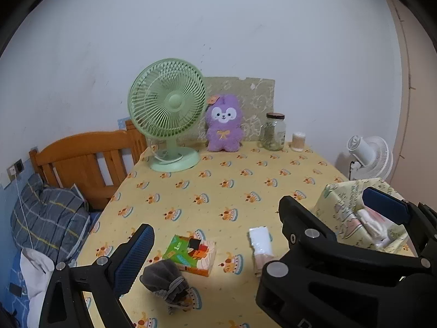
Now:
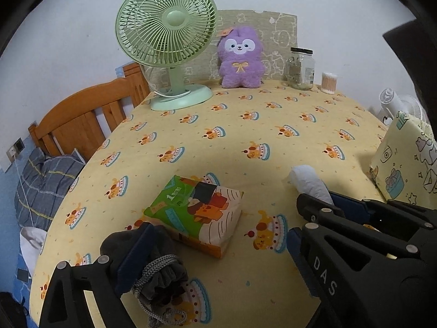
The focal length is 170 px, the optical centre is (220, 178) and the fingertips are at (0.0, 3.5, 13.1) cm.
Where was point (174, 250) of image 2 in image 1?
[182, 273]
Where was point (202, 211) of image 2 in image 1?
[196, 254]
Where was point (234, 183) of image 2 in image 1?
[213, 236]
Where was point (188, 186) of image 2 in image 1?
[185, 241]
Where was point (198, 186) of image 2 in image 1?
[191, 240]
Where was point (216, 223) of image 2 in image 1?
[204, 259]
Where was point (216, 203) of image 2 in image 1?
[202, 249]
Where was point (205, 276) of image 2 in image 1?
[197, 285]
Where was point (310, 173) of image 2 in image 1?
[259, 233]
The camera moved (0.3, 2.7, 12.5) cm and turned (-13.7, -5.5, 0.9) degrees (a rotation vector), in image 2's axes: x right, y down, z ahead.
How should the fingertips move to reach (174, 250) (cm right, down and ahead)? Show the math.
Match in image 1: (182, 273)
Lens distortion: too large to triangulate
Depth by eye ~ 11.3 cm
Right of the camera ~ -3.4 cm
Down from the camera ~ 5.3 cm
From the fingertips = (right, down, depth) - fingertips = (-3.4, 5.3, 11.3) - (0.0, 3.5, 13.1) = (-3.4, 1.8, -1.8) cm
Between the fingers? maybe
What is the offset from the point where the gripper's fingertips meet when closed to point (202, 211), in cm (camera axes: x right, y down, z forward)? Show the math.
Match in image 1: (196, 254)
Lens distortion: too large to triangulate
Depth by eye ~ 12.5 cm
Right of the camera = (x - centre x) * depth / focal length = (202 - 220) * 12.5 / 170 = -1.3 cm
Down from the camera = (y - centre y) * depth / focal length = (211 - 178) * 12.5 / 170 = 2.4 cm
From the fingertips = (right, down, depth) - fingertips = (-1.3, 2.4, 12.5) - (0.0, 3.5, 13.1) = (-1.3, -1.1, -0.6) cm
Between the fingers? maybe
